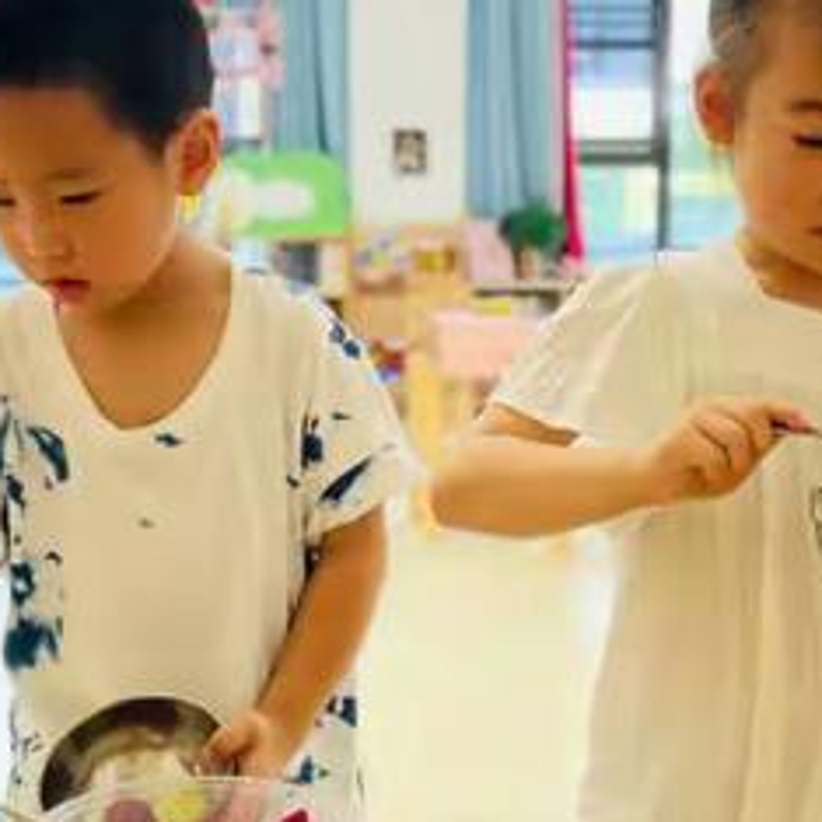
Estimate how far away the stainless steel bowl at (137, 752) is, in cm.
92.4
